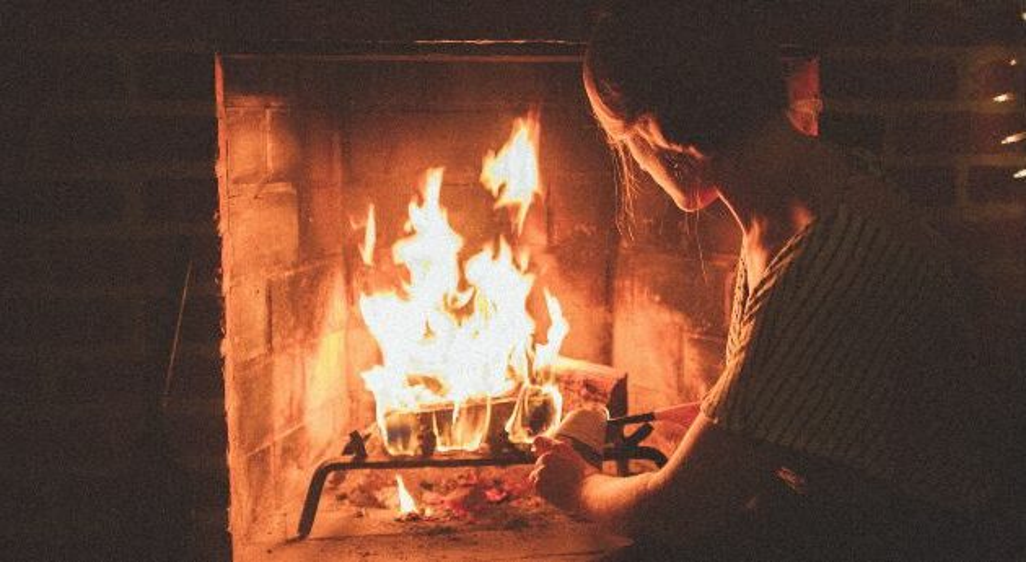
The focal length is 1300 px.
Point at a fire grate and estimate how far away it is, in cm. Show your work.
Pixel: (502, 456)
Endpoints: (310, 479), (658, 450)
Apparent size = √((658 - 310)² + (479 - 450)²) = 349 px
Actual size ≈ 46.0 cm
Distance = focal length · actual size / apparent size = 1300 · 46.0 / 349 = 171.3 cm
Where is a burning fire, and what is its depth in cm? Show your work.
Pixel: (464, 320)
Endpoints: (445, 450), (517, 121)
Apparent size = √((517 - 445)² + (450 - 121)²) = 337 px
Actual size ≈ 51.3 cm
Distance = focal length · actual size / apparent size = 1300 · 51.3 / 337 = 197.9 cm
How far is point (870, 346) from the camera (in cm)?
122.7
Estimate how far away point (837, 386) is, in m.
1.224
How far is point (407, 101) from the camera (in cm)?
198.9
